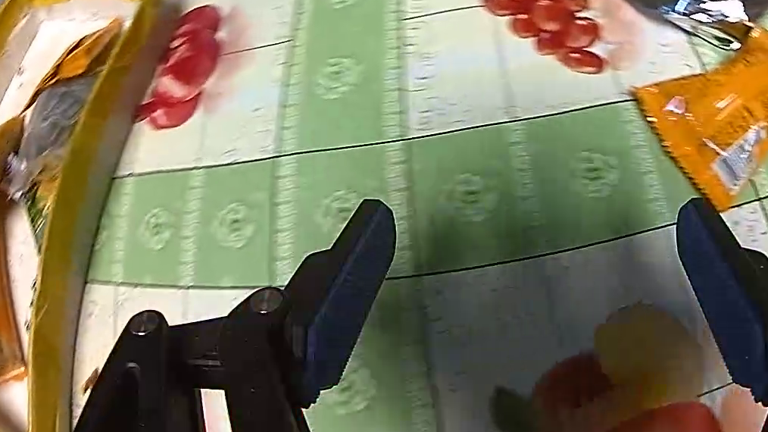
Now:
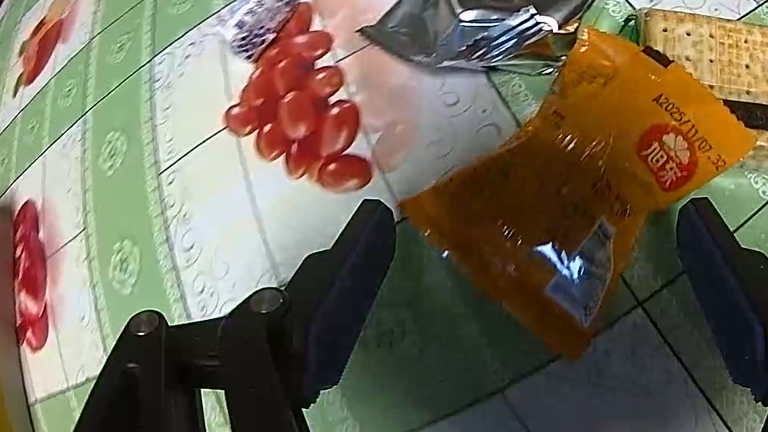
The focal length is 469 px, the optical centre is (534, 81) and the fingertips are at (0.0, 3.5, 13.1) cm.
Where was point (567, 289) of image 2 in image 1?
[729, 165]
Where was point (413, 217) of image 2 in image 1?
[640, 96]
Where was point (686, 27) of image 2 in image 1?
out of view
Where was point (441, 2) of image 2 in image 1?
out of view
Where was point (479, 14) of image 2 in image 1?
out of view
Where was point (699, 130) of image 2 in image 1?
out of view
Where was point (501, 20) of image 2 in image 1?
[716, 1]
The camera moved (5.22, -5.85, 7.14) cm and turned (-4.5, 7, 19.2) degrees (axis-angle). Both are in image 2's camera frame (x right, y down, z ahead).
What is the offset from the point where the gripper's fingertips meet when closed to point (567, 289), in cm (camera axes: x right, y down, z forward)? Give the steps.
Same point in image 1: (729, 165)
Lens distortion: large, but it mostly cancels out here
Without the rotation = (729, 165) rotated by (4.5, -7, -19.2) degrees = (675, 69)
Parallax in y = 69 - 289 = -220 px
Pixels from centre = 69 - 81 = -12 px
Depth = (focal length * move down - pixels from centre * move ahead) / parallax = (469 * (-5.85) - (-12) * 7.14) / (-220) = (-2743.65 - (-85.68)) / (-220) = -2657.97 / (-220) = 12.1 cm
Right of the camera ~ 0.9 cm
Down from the camera ~ 5.7 cm
Offset = (right, down, depth) - fingertips = (0.9, 5.7, 12.1) - (0.0, 3.5, 13.1) = (0.9, 2.2, -1.0) cm
Between the fingers? no
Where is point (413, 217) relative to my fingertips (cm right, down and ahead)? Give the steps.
Same point in image 1: (640, 96)
Lens distortion: small
Without the rotation = (640, 96) rotated by (4.5, -7, -19.2) degrees = (575, 34)
Parallax in y = 34 - 217 = -183 px
Pixels from centre = 34 - 81 = -47 px
Depth = (focal length * move down - pixels from centre * move ahead) / parallax = (469 * (-5.85) - (-47) * 7.14) / (-183) = (-2743.65 - (-335.58)) / (-183) = -2408.07 / (-183) = 13.2 cm
Right of the camera ~ -3.6 cm
Down from the camera ~ 4.0 cm
Offset = (right, down, depth) - fingertips = (-3.6, 4.0, 13.2) - (0.0, 3.5, 13.1) = (-3.6, 0.5, 0.1) cm
Between the fingers? maybe
